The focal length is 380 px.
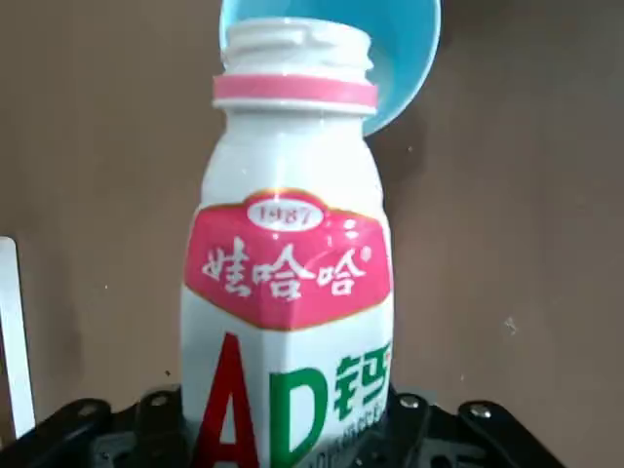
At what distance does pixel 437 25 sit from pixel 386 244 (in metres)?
0.075

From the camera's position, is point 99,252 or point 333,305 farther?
point 99,252

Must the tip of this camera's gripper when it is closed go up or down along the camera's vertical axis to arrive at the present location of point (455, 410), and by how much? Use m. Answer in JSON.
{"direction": "down", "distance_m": 0.057}

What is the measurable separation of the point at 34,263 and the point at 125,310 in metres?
0.070

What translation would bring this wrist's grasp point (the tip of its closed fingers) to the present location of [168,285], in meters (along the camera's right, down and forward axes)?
(-0.086, -0.021, 0.088)

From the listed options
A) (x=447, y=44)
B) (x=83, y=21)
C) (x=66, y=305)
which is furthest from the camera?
(x=66, y=305)

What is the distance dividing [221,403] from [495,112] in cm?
19.7

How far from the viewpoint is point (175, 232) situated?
23.7cm

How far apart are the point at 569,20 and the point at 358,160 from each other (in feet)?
0.597

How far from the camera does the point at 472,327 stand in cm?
22.5

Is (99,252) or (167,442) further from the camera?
(99,252)

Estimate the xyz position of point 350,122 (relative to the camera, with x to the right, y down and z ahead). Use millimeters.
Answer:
(8, -27, 86)

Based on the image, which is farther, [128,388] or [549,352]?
[128,388]

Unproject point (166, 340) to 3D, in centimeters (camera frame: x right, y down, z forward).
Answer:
(-9.9, 6.8, 25.2)

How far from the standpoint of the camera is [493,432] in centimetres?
9.1

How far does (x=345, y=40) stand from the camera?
81mm

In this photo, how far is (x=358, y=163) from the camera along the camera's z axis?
0.284 feet

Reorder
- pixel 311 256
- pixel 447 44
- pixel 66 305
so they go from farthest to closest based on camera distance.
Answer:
pixel 66 305 → pixel 447 44 → pixel 311 256

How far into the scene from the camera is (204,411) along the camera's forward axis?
0.288 feet

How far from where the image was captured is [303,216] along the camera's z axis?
7.7 cm

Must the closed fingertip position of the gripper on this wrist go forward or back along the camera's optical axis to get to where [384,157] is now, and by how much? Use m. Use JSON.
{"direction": "forward", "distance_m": 0.057}

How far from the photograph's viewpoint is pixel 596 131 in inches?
7.77

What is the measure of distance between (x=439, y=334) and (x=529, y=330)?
0.052m

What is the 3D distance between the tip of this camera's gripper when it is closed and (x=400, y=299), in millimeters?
94

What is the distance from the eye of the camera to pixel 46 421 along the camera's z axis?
0.316ft

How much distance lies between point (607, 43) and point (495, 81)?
5.5 centimetres

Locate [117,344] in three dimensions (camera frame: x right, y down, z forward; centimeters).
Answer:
(-13.5, 7.2, 25.8)
